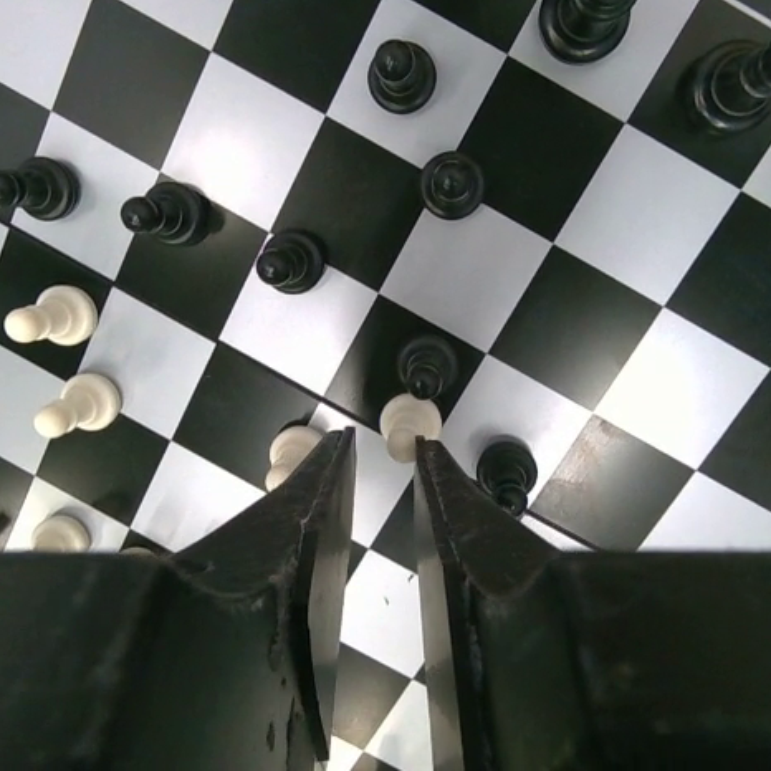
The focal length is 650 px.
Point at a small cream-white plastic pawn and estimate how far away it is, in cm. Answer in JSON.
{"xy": [407, 416], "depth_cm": 16.1}
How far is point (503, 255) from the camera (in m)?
0.16
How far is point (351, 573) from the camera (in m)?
0.18
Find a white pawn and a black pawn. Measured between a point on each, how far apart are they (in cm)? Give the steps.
White pawn: pixel (62, 316), depth: about 16.4 cm
Black pawn: pixel (43, 187), depth: about 15.5 cm
Gap across the image: about 3.1 cm
Depth gap = 16.4 - 15.5 = 0.9 cm
Straight-line distance = sqrt(gap across the image^2 + depth gap^2) = sqrt(3.1^2 + 0.9^2) = 3.2 cm
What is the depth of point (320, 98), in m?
0.15
